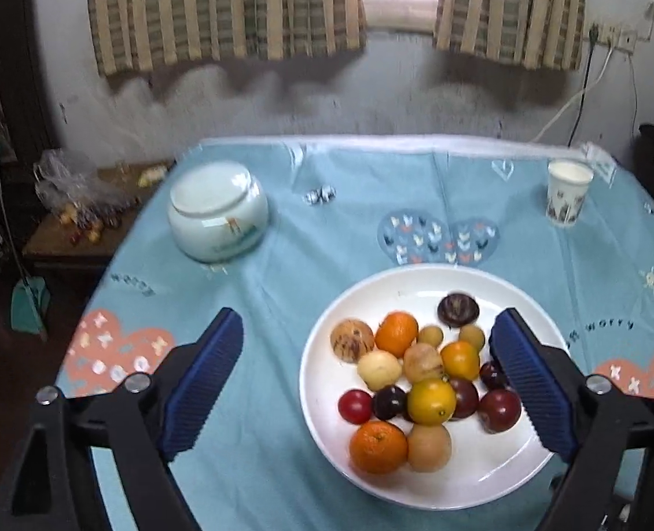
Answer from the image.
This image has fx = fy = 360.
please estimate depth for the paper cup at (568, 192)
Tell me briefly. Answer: Roughly 40.4 cm from the viewpoint.
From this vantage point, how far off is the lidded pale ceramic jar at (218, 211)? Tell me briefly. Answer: Close to 40.1 cm.
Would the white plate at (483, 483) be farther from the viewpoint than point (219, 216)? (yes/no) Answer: no
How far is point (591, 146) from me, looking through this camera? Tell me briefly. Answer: I'd say 56.0 cm.
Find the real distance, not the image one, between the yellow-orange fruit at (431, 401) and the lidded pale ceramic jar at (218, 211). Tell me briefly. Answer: Around 30.3 cm.
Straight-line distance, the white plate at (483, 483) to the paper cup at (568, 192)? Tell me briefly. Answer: About 39.0 cm apart.
